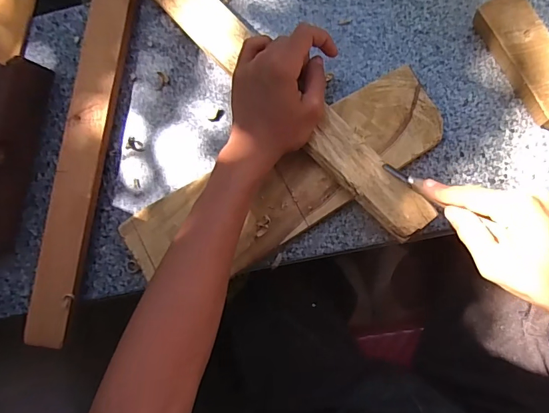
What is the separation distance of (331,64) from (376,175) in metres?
0.127

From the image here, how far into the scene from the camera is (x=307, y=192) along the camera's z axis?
1.227ft

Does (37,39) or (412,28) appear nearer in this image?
(412,28)

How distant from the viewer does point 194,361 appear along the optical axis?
0.274 metres

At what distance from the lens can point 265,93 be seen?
348 millimetres

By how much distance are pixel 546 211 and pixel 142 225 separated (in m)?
0.337

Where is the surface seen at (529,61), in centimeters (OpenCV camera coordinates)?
(21.6, -12.2, 32.4)

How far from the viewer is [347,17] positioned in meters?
0.395

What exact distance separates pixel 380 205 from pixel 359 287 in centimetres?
50.9

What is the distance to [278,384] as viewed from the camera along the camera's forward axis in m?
0.416

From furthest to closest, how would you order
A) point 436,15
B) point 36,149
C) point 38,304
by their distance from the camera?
point 36,149
point 38,304
point 436,15

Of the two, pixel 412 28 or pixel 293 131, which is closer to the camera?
pixel 293 131

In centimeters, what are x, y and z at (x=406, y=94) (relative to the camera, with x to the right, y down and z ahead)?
(11.9, -10.0, 36.0)

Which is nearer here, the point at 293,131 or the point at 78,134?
the point at 293,131

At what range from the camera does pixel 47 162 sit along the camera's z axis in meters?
0.464

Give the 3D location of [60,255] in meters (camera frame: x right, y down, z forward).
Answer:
(-0.191, 0.045, 0.414)

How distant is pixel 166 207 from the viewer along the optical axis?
1.322 ft

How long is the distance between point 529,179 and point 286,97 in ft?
0.732

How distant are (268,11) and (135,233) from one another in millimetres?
249

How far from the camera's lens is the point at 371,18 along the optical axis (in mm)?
389

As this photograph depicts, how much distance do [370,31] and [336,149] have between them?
0.131 m

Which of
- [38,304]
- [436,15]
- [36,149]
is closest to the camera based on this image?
[436,15]

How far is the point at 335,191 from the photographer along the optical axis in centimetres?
37.0
